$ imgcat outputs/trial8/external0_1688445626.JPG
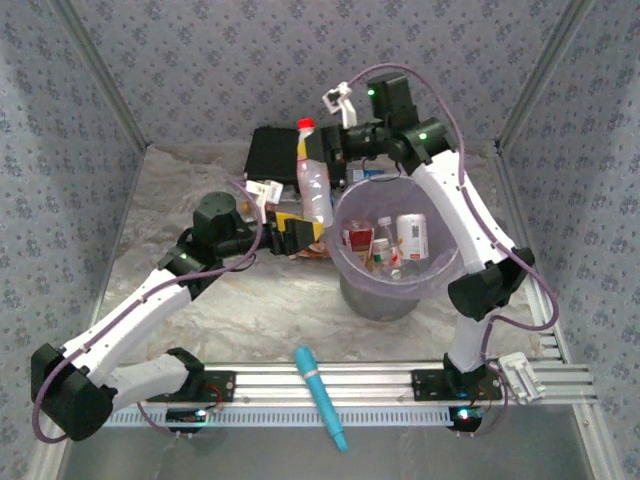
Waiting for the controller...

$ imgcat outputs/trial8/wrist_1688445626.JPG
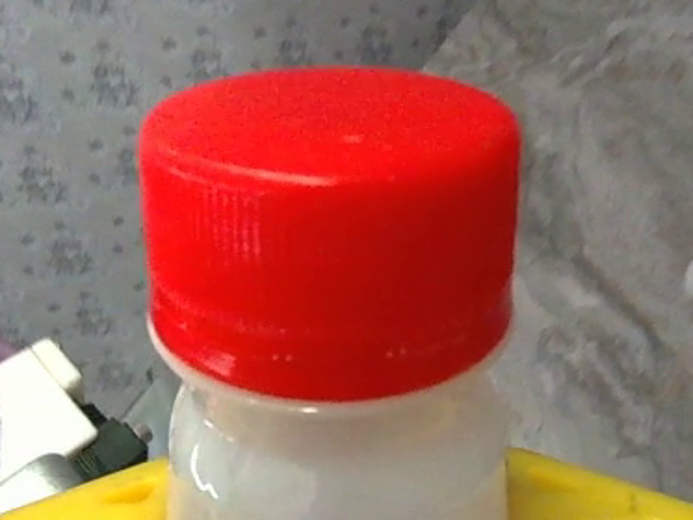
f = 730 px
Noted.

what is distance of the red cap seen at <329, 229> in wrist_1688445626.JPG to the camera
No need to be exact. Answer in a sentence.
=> Relative to the camera, the red cap seen at <329, 229> in wrist_1688445626.JPG sits at a depth of 50 millimeters.
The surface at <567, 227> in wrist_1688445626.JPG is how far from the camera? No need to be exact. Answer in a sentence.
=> The distance from the camera to the surface at <567, 227> in wrist_1688445626.JPG is 535 millimeters.
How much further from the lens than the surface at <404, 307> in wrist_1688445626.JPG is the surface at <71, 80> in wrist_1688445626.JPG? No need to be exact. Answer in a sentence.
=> The surface at <71, 80> in wrist_1688445626.JPG is farther from the camera than the surface at <404, 307> in wrist_1688445626.JPG by 565 millimeters.
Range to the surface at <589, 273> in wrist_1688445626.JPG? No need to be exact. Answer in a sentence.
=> From where the picture was taken, the surface at <589, 273> in wrist_1688445626.JPG is about 510 millimeters away.
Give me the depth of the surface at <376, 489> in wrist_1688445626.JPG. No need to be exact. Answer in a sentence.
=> Seen from the camera, the surface at <376, 489> in wrist_1688445626.JPG lies at a depth of 58 millimeters.
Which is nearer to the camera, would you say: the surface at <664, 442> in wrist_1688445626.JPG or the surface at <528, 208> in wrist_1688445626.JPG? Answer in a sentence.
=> Depth-wise, of the surface at <664, 442> in wrist_1688445626.JPG and the surface at <528, 208> in wrist_1688445626.JPG, the nearer is the surface at <664, 442> in wrist_1688445626.JPG.
